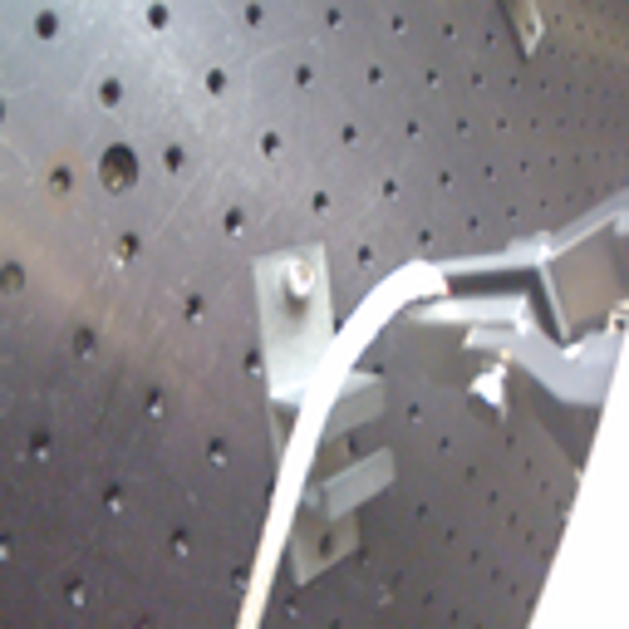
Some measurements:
Question: Give me the range from the camera to the spot at (41, 41).
Answer: roughly 12.5 centimetres

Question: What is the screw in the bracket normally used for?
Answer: It is normally used to fasten one part securely to another.

Question: What's the distance from my viewpoint to the spot at (95, 439)?
Answer: roughly 13.7 centimetres

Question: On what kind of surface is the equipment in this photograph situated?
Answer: A metal board with many holes

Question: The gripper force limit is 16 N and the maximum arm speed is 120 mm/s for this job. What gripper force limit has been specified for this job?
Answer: 16 N

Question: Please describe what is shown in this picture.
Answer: A white cable passes in front of a grey metal bracket screwed to a dark perforated metal surface, with further metal parts on the right.

Question: what depth is the fixture at (312, 351) at
Answer: roughly 17.9 centimetres

